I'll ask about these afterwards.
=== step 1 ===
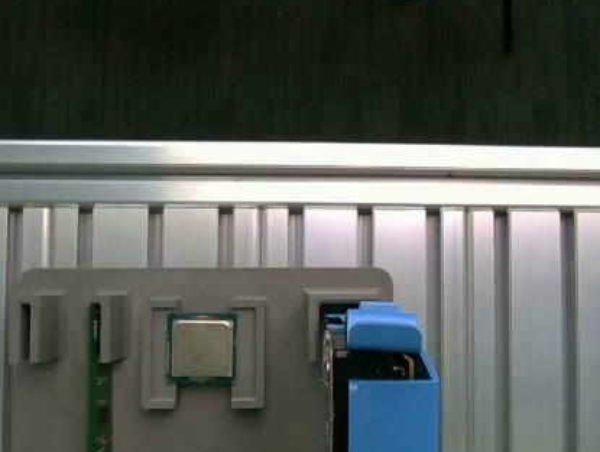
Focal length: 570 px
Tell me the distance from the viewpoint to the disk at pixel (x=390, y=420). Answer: Around 11.9 cm.
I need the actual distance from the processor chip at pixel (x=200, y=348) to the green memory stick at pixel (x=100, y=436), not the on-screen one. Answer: Around 6.9 cm.
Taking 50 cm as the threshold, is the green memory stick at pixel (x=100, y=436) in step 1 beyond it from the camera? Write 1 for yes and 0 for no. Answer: 0
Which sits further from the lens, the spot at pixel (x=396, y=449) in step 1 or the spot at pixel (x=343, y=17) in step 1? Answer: The spot at pixel (x=343, y=17) in step 1.
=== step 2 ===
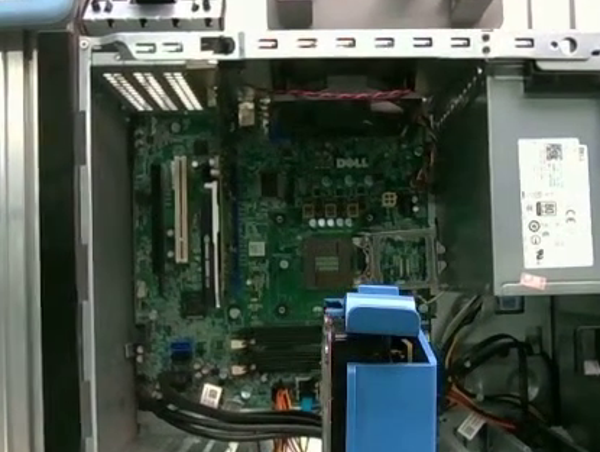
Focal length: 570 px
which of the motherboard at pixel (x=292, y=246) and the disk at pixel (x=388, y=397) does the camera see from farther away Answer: The motherboard.
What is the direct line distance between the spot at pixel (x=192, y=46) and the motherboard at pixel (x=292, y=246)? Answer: Around 19.3 cm.
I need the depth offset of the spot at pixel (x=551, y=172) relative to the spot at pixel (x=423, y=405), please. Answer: Around 21.6 cm.
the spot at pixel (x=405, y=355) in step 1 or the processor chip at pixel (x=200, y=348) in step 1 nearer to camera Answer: The spot at pixel (x=405, y=355) in step 1.
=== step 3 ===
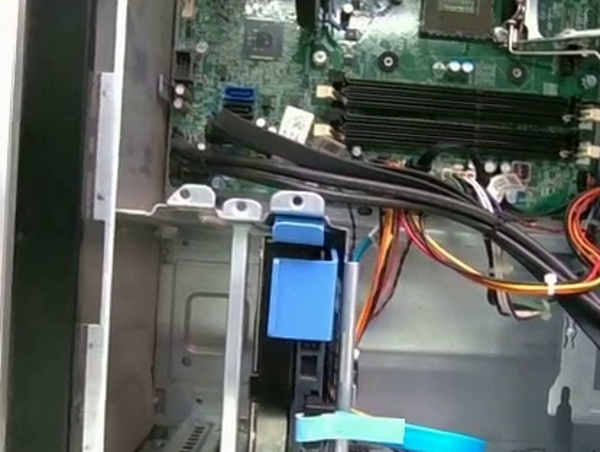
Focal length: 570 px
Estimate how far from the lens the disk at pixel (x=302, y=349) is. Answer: Around 19.0 cm.
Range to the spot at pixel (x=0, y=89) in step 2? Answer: Around 50.8 cm.
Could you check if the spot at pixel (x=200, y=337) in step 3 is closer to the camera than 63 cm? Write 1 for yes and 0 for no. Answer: 1
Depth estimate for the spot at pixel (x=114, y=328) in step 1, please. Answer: Around 30.1 cm.
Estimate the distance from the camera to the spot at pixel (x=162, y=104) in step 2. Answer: Around 45.9 cm.
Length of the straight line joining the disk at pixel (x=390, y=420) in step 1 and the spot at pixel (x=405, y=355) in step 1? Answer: Around 1.9 cm.
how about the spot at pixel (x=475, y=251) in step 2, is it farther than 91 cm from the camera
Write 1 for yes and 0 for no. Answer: 0
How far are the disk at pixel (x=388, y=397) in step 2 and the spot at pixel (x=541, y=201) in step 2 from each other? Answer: Around 25.4 cm.
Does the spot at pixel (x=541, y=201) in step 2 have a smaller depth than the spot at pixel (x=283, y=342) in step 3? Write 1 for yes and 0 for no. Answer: 0
